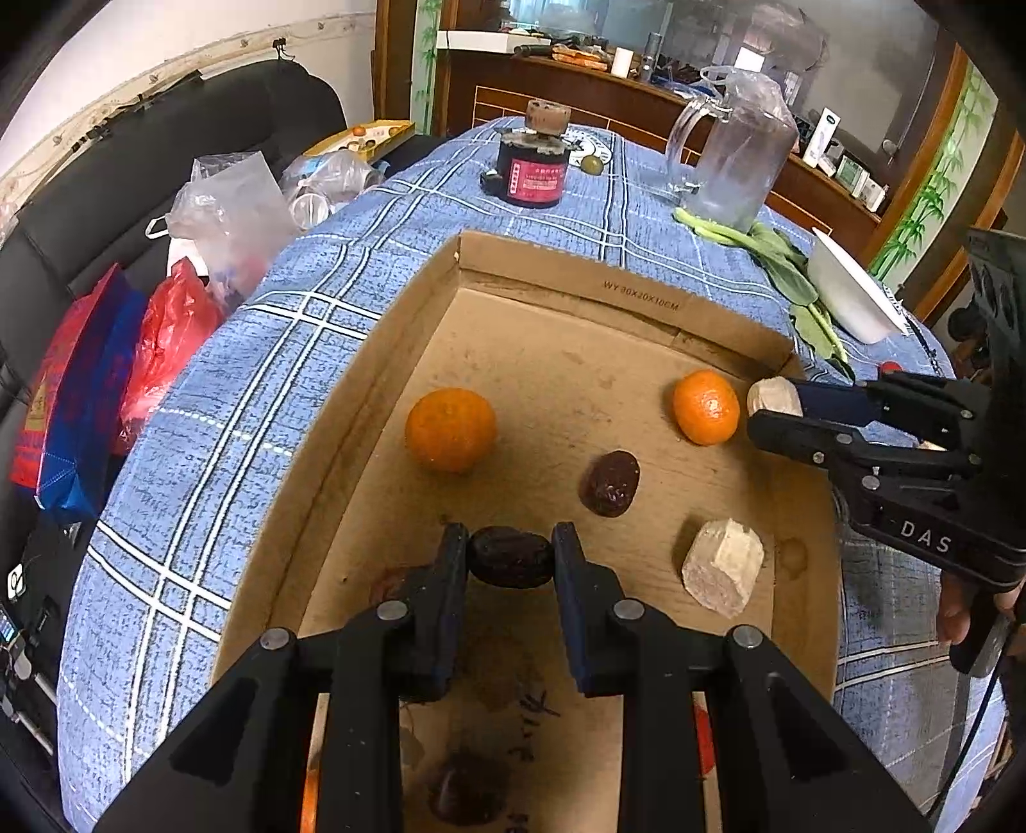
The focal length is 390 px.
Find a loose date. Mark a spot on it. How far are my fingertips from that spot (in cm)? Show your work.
Where the fingertips would meet: pixel (510, 533), depth ≈ 13.1 cm
Loose date: pixel (610, 482), depth ≈ 14.4 cm
Ahead = object depth - fingertip depth = 14.4 - 13.1 = 1.3 cm
Right of the fingertips ≈ 3.7 cm
Down from the fingertips ≈ -1.5 cm
Total distance = √(ahead² + right² + down²) = √(1.3² + 3.7² + (-1.5)²) = 4.2 cm
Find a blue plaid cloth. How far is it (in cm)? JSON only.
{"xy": [212, 449], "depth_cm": 13.7}
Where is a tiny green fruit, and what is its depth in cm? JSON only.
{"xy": [592, 165], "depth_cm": 33.9}
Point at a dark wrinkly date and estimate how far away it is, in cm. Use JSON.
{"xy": [512, 558], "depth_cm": 11.1}
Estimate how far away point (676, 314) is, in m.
0.193
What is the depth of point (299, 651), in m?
0.064
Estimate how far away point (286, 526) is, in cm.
10.8
